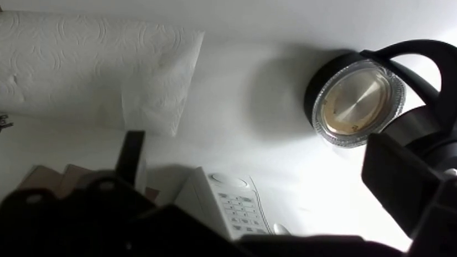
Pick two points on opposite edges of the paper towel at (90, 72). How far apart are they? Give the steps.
True size ≈ 15.6 cm
Edges: (83, 122), (98, 16)
Size in the image = √((98 - 83)² + (122 - 16)²) = 107 px
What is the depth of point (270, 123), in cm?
67.8
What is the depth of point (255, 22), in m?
0.585
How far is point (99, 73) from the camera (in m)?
0.554
